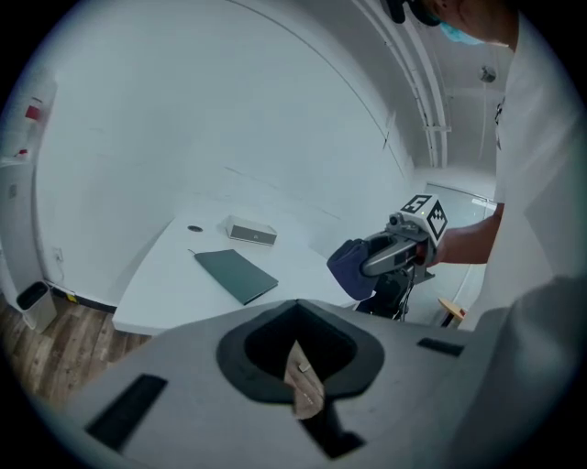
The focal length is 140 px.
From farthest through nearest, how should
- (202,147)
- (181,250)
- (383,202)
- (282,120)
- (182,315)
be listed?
(383,202)
(282,120)
(202,147)
(181,250)
(182,315)

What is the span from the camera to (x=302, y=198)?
96.0 cm

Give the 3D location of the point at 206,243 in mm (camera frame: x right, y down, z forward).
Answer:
(-331, 42, 472)

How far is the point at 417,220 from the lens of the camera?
17.9 cm

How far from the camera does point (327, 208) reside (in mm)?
1113

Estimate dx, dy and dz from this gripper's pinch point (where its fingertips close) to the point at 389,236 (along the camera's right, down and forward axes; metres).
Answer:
(0.157, -0.045, 0.103)

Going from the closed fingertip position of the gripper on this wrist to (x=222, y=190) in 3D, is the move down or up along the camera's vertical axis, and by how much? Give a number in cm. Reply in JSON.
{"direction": "up", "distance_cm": 28.2}

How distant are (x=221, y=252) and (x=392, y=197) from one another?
1995 mm

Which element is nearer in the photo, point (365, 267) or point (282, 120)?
point (365, 267)

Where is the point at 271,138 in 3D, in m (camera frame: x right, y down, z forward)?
(-0.136, -0.548, 0.714)

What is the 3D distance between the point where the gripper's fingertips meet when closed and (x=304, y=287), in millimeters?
338

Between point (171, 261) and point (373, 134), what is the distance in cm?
175.0

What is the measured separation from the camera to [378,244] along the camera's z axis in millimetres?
236

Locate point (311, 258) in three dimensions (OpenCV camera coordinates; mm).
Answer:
(93, 146, 742)

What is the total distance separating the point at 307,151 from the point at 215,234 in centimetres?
76.3

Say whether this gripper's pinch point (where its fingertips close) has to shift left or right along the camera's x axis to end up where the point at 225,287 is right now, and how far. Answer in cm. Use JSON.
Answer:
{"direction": "left", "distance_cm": 16.2}

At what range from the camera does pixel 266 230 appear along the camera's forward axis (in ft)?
2.447

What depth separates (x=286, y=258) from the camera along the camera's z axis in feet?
2.014

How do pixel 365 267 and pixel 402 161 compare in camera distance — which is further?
pixel 402 161

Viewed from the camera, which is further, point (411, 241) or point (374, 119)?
point (374, 119)

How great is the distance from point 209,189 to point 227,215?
17.7 centimetres

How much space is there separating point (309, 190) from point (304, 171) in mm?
142

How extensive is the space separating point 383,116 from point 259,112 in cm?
142.7

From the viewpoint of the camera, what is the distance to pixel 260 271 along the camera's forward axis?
41.1cm

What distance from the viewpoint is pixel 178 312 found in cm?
16.9

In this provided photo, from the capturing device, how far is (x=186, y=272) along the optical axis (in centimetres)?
27.3

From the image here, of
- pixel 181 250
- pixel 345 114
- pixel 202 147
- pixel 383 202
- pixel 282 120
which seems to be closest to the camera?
pixel 181 250
